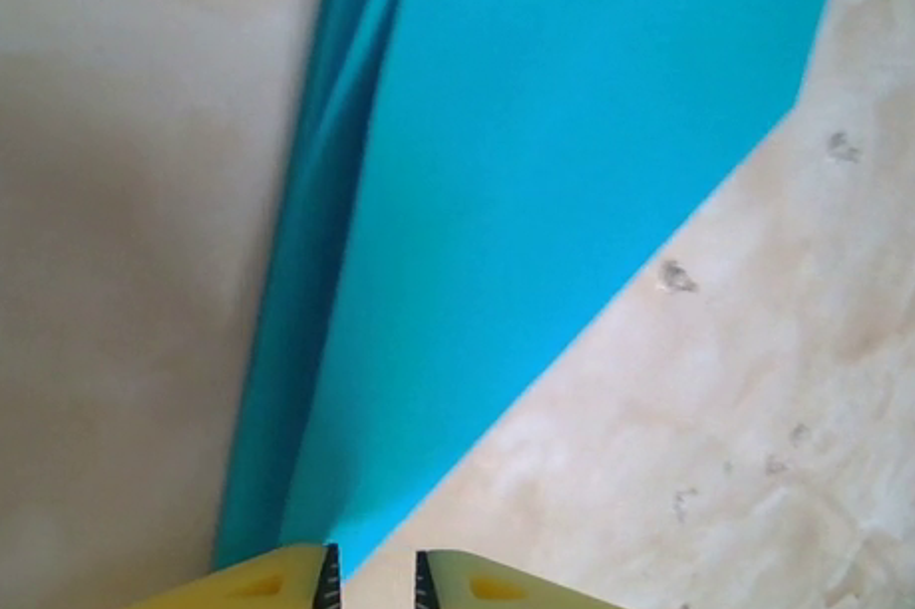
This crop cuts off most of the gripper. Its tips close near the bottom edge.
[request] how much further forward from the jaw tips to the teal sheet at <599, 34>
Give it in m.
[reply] 0.041 m
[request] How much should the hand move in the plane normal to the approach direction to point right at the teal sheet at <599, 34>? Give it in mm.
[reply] right: 29 mm, then up: 58 mm
